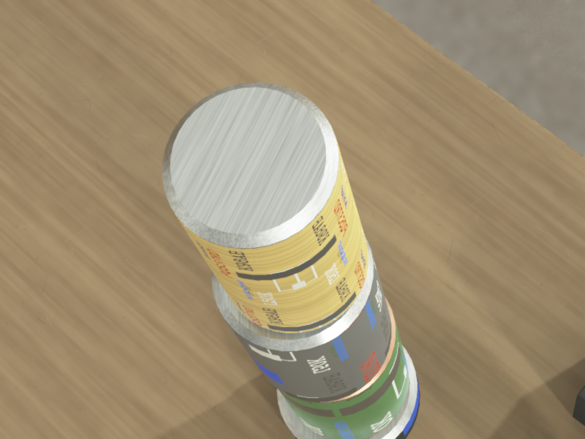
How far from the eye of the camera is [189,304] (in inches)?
34.58

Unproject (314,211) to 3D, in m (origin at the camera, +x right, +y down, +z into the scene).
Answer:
(0.008, -0.003, 0.484)

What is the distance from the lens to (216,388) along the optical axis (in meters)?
0.856

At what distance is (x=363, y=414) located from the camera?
29.13 inches

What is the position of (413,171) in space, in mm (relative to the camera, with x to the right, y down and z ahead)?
(80, -32, 887)

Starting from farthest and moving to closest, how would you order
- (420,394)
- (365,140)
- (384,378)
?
1. (365,140)
2. (420,394)
3. (384,378)

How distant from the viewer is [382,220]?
87.9cm

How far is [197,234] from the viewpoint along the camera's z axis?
0.489m

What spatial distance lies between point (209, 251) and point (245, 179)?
0.107 feet

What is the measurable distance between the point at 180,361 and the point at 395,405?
16.0cm

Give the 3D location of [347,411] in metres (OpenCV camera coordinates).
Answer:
(0.030, 0.103, 0.723)

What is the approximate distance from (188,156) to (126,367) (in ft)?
1.306

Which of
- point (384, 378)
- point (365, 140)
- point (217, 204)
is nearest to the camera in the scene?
point (217, 204)

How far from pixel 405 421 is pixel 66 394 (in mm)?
224

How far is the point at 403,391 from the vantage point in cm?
77.9

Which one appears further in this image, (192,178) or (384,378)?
(384,378)

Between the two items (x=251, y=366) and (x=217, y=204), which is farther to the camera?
(x=251, y=366)

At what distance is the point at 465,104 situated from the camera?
89.9 centimetres

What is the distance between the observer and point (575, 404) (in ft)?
2.572

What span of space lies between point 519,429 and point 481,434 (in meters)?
0.023

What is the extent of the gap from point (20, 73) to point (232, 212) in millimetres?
513

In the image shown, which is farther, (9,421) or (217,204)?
(9,421)

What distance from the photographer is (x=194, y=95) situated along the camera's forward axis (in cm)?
93.1
